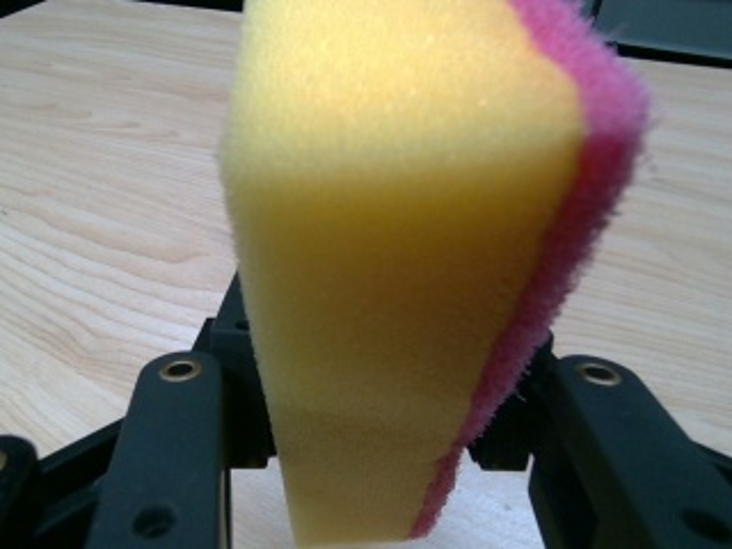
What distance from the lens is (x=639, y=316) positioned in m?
0.227

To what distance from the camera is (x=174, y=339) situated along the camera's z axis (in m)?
0.216

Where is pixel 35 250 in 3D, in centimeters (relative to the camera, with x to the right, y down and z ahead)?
(-18.3, -1.3, 25.8)

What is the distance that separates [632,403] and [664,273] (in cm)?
20.5

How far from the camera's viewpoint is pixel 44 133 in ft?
1.150

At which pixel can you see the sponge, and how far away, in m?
(396, 250), 0.041 m

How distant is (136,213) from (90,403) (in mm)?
126

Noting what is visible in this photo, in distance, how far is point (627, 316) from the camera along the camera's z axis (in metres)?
0.227

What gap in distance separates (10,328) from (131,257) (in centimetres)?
6.5

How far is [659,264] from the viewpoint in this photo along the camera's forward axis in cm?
25.0

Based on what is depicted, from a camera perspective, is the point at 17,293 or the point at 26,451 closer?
the point at 26,451

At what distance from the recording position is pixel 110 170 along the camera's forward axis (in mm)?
313

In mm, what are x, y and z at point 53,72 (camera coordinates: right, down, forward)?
(-286, -186, 428)

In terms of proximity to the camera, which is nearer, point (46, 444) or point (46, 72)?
point (46, 444)

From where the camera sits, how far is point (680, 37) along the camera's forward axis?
1345 millimetres

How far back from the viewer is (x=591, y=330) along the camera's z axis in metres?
0.221

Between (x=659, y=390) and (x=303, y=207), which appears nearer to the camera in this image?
(x=303, y=207)

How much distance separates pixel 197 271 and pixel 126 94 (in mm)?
235
